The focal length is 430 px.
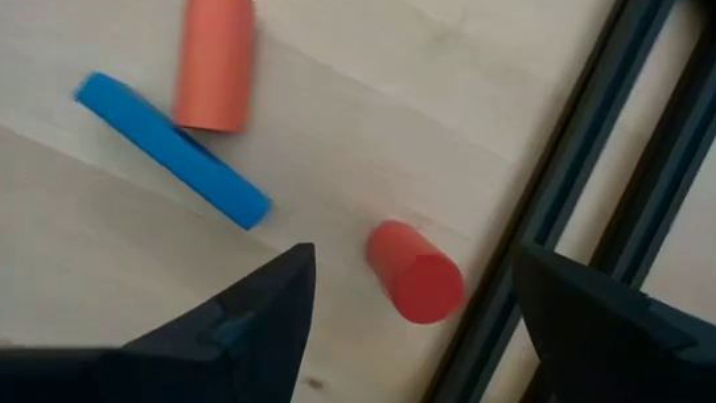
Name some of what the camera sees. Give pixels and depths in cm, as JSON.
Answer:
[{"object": "black frame rail", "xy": [655, 186], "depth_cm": 22.1}, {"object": "blue bar", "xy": [172, 151], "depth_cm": 18.6}, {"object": "orange cylinder", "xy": [213, 57], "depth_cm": 18.5}, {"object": "red cylinder", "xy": [415, 272], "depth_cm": 16.8}]

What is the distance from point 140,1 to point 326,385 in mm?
211

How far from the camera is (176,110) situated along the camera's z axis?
190 mm

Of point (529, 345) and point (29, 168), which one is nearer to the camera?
point (29, 168)

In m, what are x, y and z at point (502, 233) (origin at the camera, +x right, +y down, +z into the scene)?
(0.079, 0.017, 0.232)

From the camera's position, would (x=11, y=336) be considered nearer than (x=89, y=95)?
No

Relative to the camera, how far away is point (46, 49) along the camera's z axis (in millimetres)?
203

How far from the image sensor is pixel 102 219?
0.694ft

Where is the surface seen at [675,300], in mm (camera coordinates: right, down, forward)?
(180, 56, 236)

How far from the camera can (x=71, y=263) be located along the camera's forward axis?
0.212 m

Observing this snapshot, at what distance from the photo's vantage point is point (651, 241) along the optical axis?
0.732 feet

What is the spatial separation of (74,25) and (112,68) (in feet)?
0.081

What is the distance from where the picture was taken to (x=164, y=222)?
0.215 m

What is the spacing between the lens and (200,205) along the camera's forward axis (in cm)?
21.6

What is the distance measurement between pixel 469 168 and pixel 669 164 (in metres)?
0.106

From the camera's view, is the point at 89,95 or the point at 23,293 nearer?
the point at 89,95

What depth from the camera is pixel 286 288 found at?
0.271ft

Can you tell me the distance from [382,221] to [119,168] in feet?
0.430
